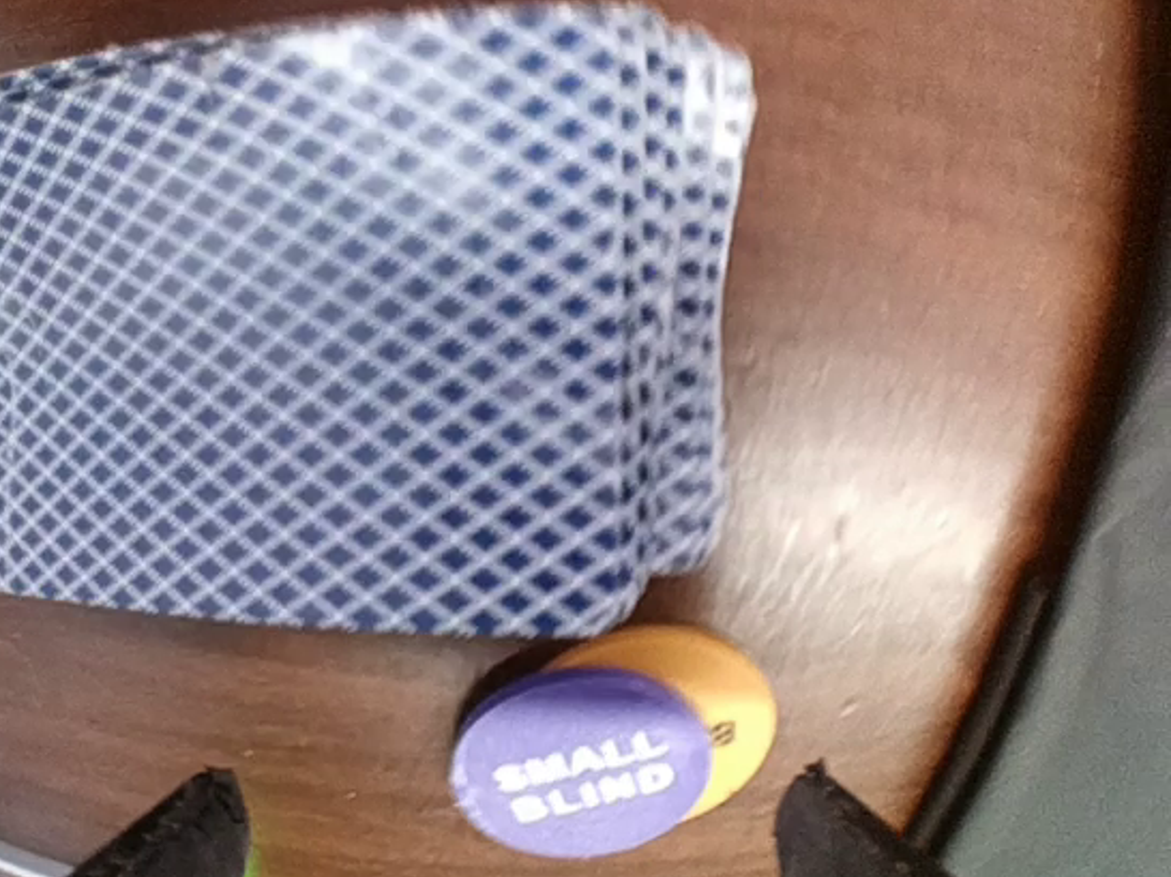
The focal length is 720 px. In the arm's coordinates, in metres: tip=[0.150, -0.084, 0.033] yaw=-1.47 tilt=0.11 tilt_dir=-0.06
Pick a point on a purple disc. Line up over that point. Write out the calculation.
Purple disc: pixel (582, 762)
Where the gripper would land: (510, 722)
Gap right in the image ≈ 0.012 m
Gap up in the image ≈ -0.009 m
Image right, in the arm's axes = (cos(yaw), sin(yaw)) = (cos(-1.47), sin(-1.47)) = (0.101, -0.995)
Image up, in the arm's axes = (-sin(yaw), cos(yaw)) = (0.995, 0.101)
Move = gap right × image right + gap up × image up = 0.012 × (0.101, -0.995) + (-0.009) × (0.995, 0.101) = (-0.008, -0.013) m
New position = tip + move = (0.150, -0.084) + (-0.008, -0.013) = (0.142, -0.097) m
Distance to move = √((-0.008)² + (-0.013)²) = 0.015 m
Lined up to begin with (within 0.02 m)? 0.015 < 0.02, so yes
